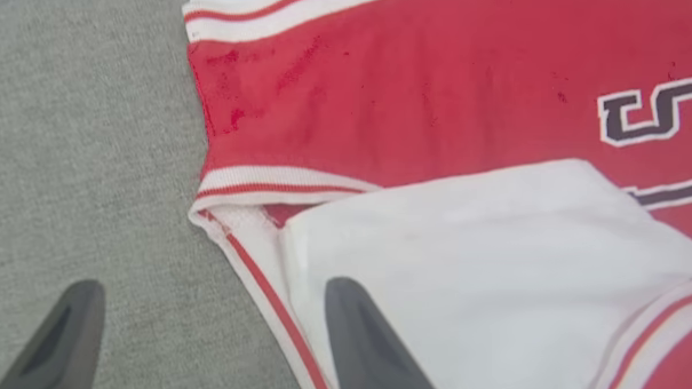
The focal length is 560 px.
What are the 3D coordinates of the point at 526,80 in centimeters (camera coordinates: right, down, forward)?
(7.3, -4.6, 25.3)

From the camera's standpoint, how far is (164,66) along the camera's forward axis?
227 mm

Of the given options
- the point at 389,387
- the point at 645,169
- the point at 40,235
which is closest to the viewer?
the point at 389,387

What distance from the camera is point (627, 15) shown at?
0.28 m

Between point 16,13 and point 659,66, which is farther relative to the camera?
point 659,66

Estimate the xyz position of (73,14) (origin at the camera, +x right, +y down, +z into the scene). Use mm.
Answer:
(-115, -78, 231)

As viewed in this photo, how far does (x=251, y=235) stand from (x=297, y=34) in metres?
0.09

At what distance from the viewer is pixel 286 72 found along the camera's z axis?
22.8 centimetres

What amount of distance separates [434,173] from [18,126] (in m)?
0.16

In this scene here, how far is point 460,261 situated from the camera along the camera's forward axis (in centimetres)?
20.0

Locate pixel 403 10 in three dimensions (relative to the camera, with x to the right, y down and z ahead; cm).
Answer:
(2.3, -7.8, 25.6)

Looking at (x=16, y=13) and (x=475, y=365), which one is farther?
(x=16, y=13)

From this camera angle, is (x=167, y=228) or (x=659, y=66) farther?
(x=659, y=66)

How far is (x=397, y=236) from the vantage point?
199mm

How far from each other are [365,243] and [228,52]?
9.5 centimetres

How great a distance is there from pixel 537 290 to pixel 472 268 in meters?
0.02

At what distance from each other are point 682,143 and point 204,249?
0.20m

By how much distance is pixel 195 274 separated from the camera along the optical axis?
0.630 feet

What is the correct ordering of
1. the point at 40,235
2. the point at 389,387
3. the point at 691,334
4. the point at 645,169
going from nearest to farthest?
1. the point at 389,387
2. the point at 40,235
3. the point at 691,334
4. the point at 645,169

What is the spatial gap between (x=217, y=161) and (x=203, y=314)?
0.06 meters

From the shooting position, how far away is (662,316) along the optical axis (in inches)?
8.32

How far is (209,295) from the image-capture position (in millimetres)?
190

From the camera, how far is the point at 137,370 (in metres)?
0.17
